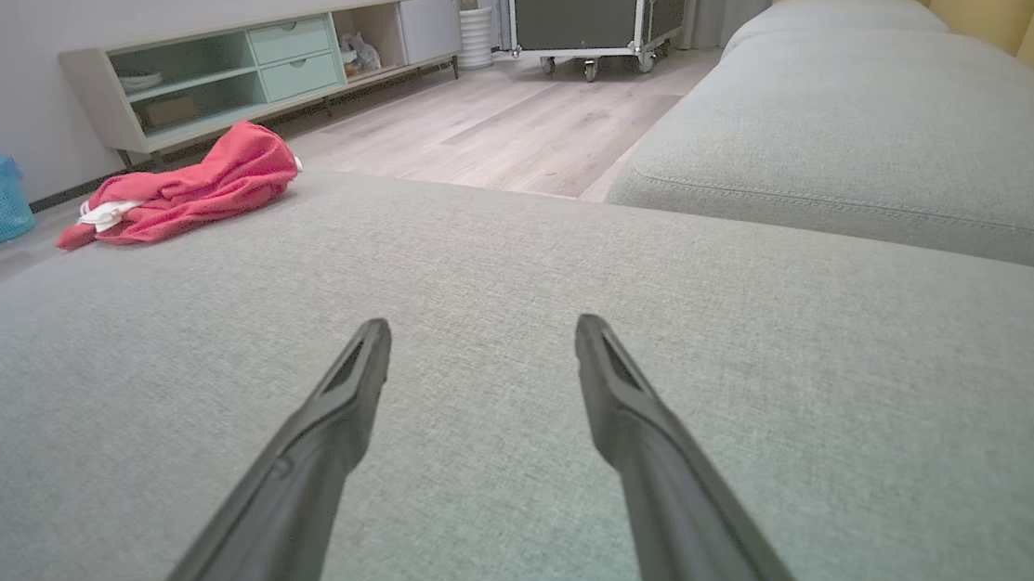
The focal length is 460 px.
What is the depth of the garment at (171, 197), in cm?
45.3
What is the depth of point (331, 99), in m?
2.72
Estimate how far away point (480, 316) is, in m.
0.25
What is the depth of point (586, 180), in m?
1.37
